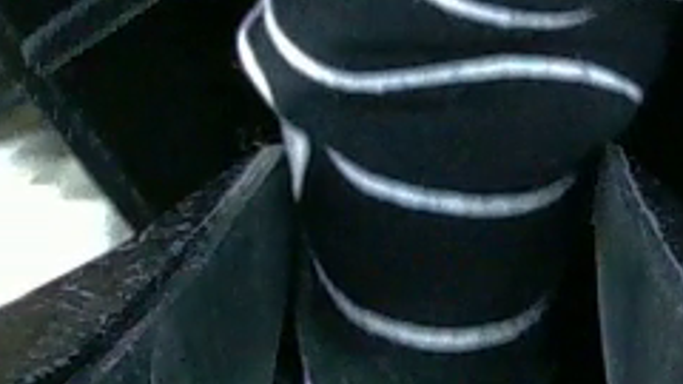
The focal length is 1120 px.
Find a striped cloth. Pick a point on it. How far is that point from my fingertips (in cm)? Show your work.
Where the fingertips would meet: at (441, 181), depth: about 14.9 cm
Striped cloth: at (448, 41), depth: about 12.5 cm
Ahead = object depth - fingertip depth = 12.5 - 14.9 = -2.4 cm
Right of the fingertips: about 0.2 cm
Down from the fingertips: about -1.9 cm
Straight-line distance = sqrt(ahead^2 + right^2 + down^2) = sqrt((-2.4)^2 + 0.2^2 + (-1.9)^2) = 3.1 cm
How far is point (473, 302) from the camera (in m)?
0.135
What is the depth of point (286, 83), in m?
0.131
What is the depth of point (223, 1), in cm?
15.7
